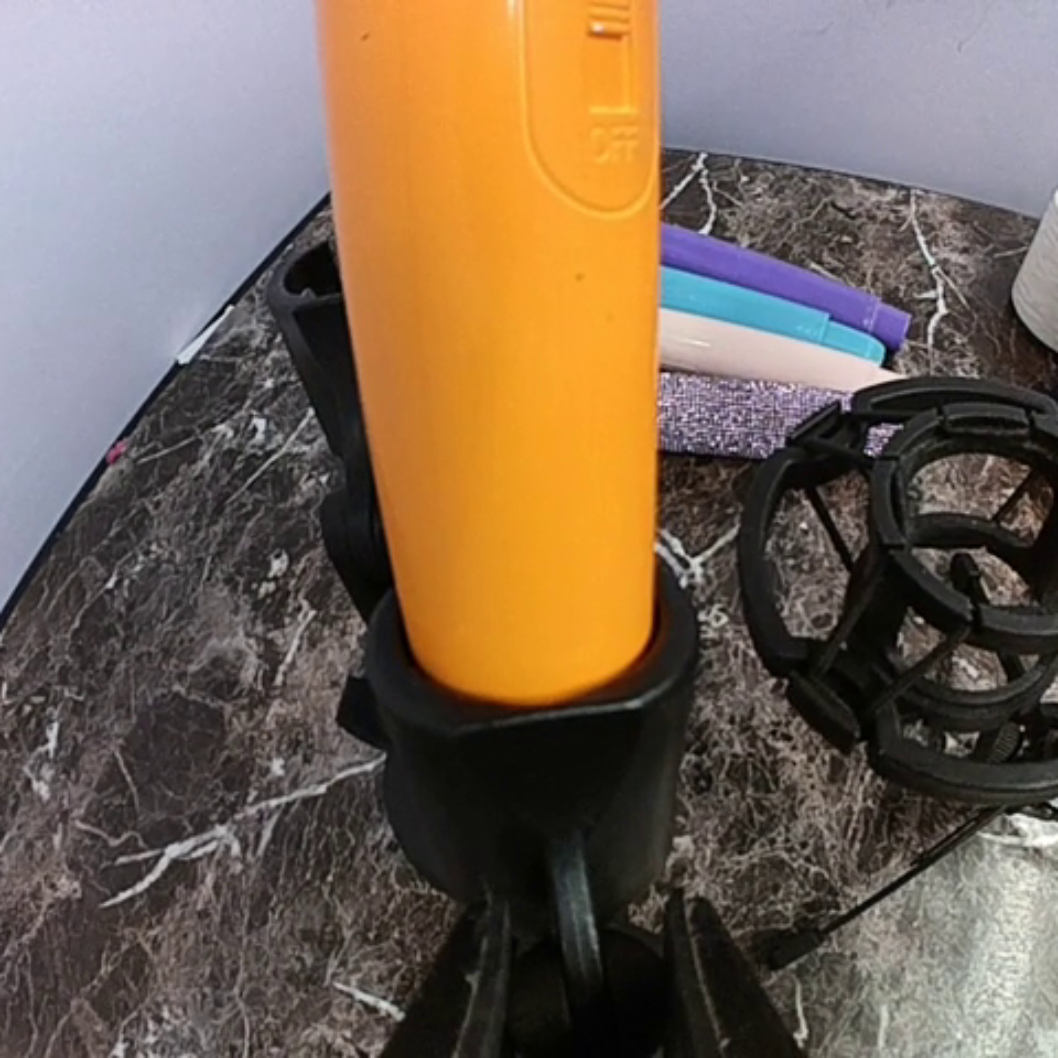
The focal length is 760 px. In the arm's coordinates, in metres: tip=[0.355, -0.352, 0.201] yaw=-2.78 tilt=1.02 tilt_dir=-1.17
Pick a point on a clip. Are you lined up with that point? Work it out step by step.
Clip: at (525, 750)
Where the gripper would land if lowered vertically: (590, 933)
Offset right in the picture ≈ -0.005 m
Offset up in the picture ≈ 0.017 m
Picture right, in the arm's axes = (cos(yaw), sin(yaw)) = (cos(-2.78), sin(-2.78)) = (-0.935, -0.354)
Picture up, in the arm's axes = (-sin(yaw), cos(yaw)) = (0.354, -0.935)
Move = offset right × picture right + offset up × picture up = -0.005 × (-0.935, -0.354) + 0.017 × (0.354, -0.935) = (0.011, -0.014) m
Goal = tip + move = (0.355, -0.352) + (0.011, -0.014) = (0.366, -0.366) m
Length of the move = √(0.011² + (-0.014)²) = 0.018 m
Lined up (within 0.02 m)? 0.018 < 0.02, so yes
